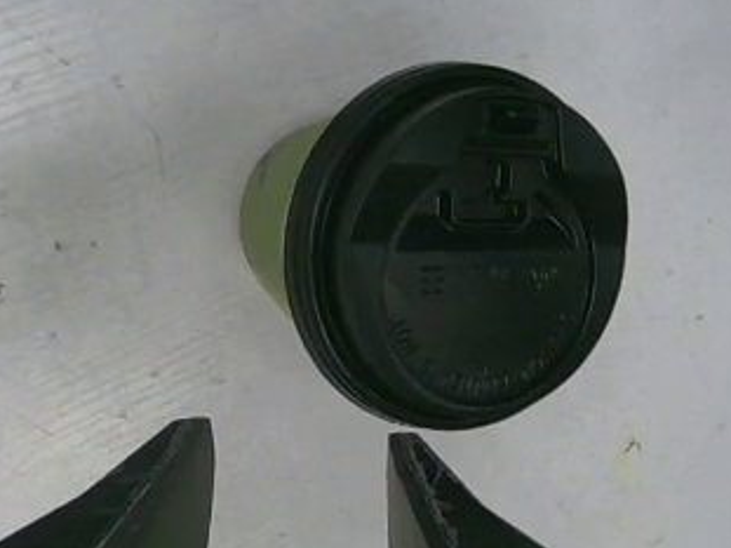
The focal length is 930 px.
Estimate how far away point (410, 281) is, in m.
0.214
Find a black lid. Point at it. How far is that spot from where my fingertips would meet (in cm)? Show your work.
Where the fingertips would meet: pixel (295, 446), depth ~ 14.9 cm
Black lid: pixel (459, 212), depth ~ 21.5 cm
Ahead = object depth - fingertip depth = 21.5 - 14.9 = 6.6 cm
Right of the fingertips ~ 3.6 cm
Down from the fingertips ~ -4.7 cm
Straight-line distance = sqrt(ahead**2 + right**2 + down**2) = sqrt(6.6**2 + 3.6**2 + (-4.7)**2) = 8.9 cm
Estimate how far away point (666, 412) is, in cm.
39.6
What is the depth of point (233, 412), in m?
0.335
